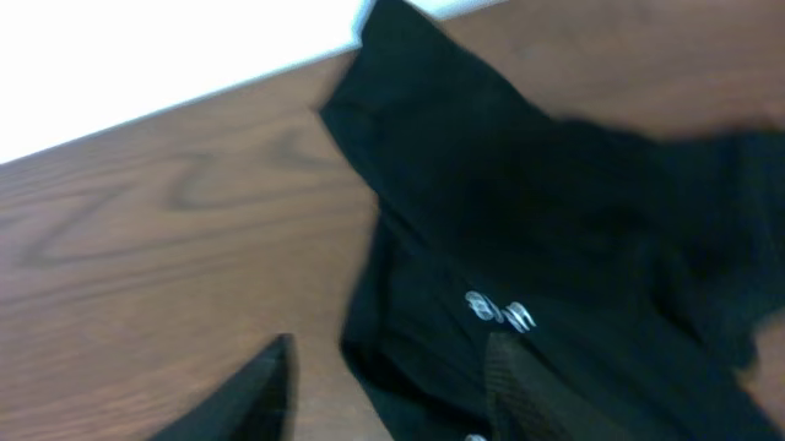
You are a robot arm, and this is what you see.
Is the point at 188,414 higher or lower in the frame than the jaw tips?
lower

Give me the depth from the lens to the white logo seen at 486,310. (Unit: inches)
8.6

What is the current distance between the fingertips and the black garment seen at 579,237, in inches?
6.6

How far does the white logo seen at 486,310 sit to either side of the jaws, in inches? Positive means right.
+2.1

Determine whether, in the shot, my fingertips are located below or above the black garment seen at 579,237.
below

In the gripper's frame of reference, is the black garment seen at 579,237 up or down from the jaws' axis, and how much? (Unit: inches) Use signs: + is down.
+1.2

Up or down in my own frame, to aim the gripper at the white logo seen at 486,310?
down

